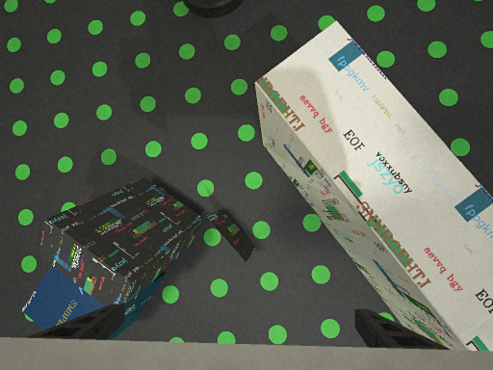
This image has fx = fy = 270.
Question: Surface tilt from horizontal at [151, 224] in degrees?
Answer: 63

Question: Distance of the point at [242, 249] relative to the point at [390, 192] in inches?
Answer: 6

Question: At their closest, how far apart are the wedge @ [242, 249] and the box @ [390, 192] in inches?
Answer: 3

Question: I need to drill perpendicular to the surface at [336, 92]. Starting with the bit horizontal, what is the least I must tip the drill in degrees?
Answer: 90

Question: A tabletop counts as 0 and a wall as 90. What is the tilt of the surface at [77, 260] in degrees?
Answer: 27

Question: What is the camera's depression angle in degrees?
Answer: 83

